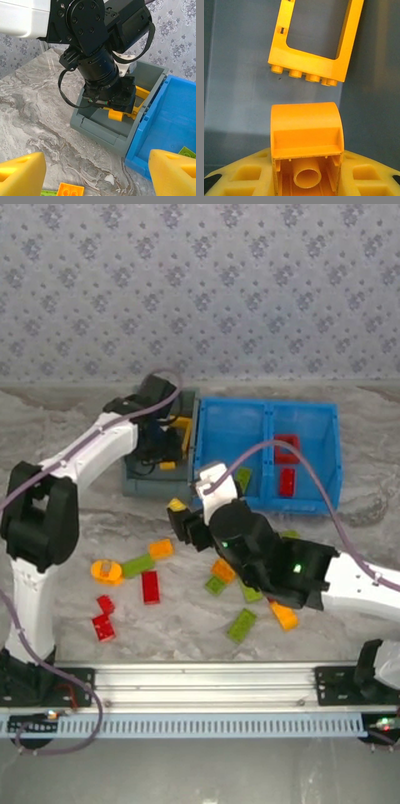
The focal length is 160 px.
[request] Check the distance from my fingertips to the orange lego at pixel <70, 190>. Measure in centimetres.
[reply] 25.6
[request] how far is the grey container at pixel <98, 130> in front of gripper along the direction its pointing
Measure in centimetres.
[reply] 22.4
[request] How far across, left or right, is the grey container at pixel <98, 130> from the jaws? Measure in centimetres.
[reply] right: 0.8
